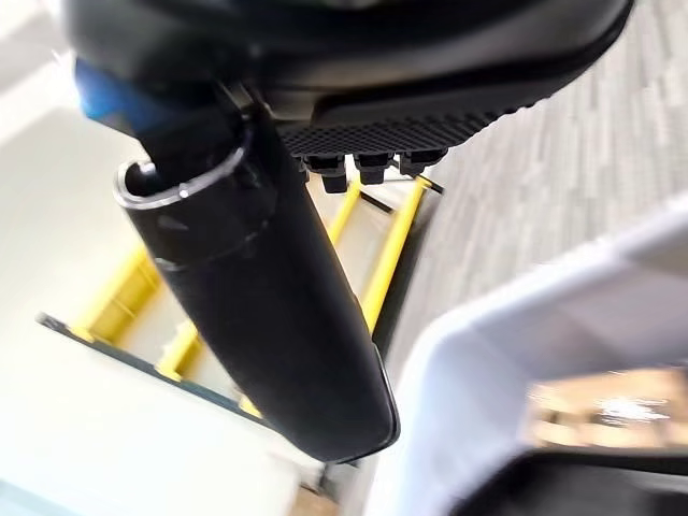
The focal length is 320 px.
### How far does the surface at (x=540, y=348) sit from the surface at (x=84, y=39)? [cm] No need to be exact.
Approx. 21 cm

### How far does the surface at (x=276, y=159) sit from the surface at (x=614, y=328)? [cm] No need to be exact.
Approx. 16 cm

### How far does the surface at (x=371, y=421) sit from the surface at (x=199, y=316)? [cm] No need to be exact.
Approx. 5 cm

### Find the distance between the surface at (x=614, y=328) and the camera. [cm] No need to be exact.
Approx. 15 cm

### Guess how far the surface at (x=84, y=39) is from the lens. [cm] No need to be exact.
Approx. 4 cm

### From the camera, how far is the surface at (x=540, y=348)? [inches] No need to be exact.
Approx. 7 in

